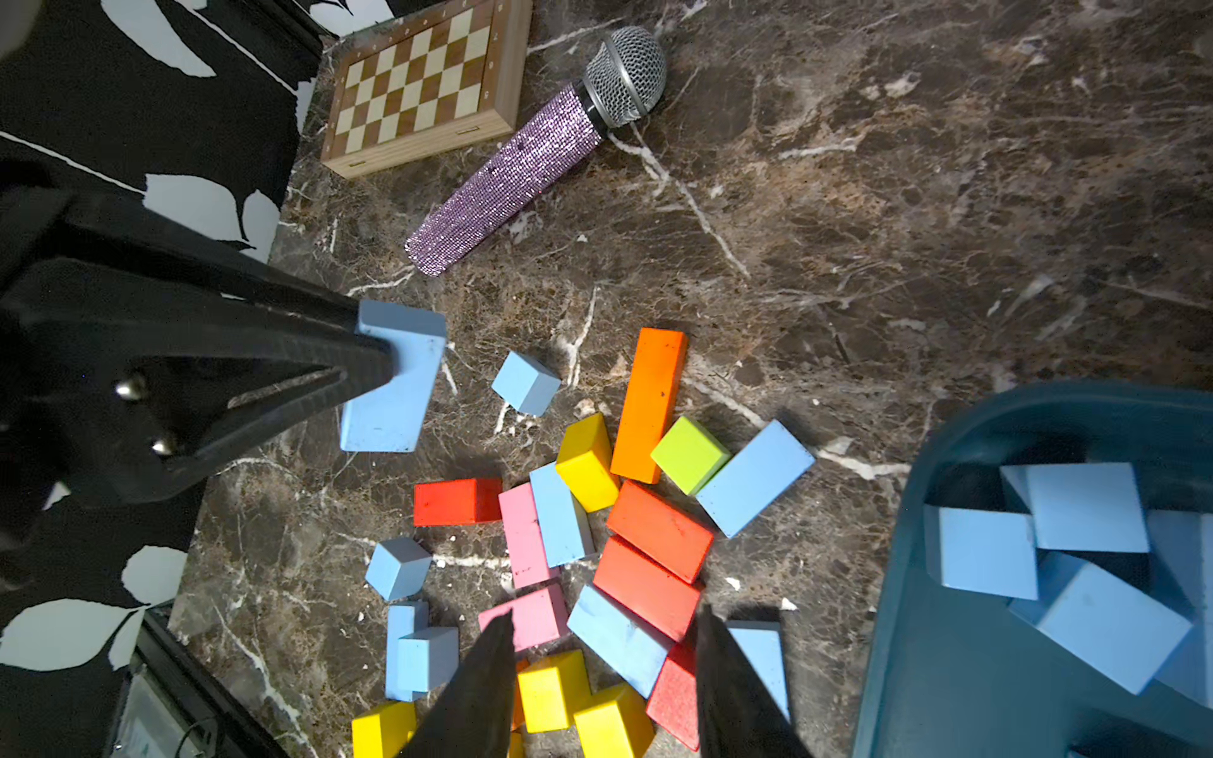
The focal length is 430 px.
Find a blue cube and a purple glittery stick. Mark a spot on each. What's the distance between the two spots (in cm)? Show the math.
Blue cube: at (524, 383), depth ≈ 29.2 cm
Purple glittery stick: at (558, 138), depth ≈ 30.4 cm
Gap in the image plane ≈ 16.5 cm
Depth gap = 30.4 - 29.2 = 1.2 cm
Straight-line distance = √(gap in the image plane² + depth gap²) = √(16.5² + 1.2²) = 16.5 cm
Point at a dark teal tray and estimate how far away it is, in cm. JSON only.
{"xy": [970, 688], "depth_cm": 18.6}
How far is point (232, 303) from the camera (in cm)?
10.3
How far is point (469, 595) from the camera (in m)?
0.32
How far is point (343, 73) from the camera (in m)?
0.46
